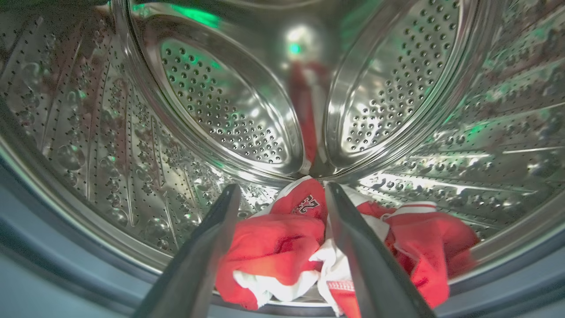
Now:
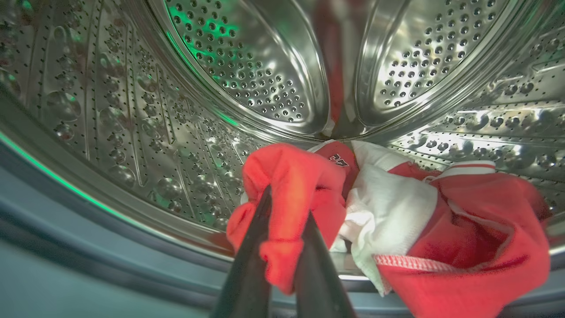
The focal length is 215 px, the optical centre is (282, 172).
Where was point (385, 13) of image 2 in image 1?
[344, 80]
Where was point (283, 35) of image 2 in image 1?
[261, 94]
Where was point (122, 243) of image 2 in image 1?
[119, 278]
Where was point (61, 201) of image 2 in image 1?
[72, 242]
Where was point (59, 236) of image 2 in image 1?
[69, 273]
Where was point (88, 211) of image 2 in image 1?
[93, 251]
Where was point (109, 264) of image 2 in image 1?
[108, 297]
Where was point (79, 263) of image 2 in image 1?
[84, 296]
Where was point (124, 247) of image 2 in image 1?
[121, 282]
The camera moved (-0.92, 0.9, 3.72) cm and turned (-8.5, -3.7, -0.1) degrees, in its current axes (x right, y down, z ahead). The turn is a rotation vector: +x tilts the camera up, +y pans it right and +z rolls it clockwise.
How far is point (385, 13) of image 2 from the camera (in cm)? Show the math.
Match in image 1: (344, 80)
Lens distortion: too large to triangulate
Depth by eye ≈ 26.1 cm
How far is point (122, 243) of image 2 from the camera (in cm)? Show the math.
Match in image 1: (119, 278)
Lens distortion: small
With the camera's turn undone = (119, 278) rotated by (8.5, 3.7, 0.1) degrees = (148, 237)
Disparity in x = 148 − 122 = 26 px
Pixels from centre = 148 − 282 = -134 px
Depth = (focal length × move right − pixels from centre × move ahead) ÷ disparity = (215 × (-0.92) − (-134) × 3.72) ÷ 26 = (-197.8 − (-498.48)) ÷ 26 = 300.68 ÷ 26 = 11.6 cm
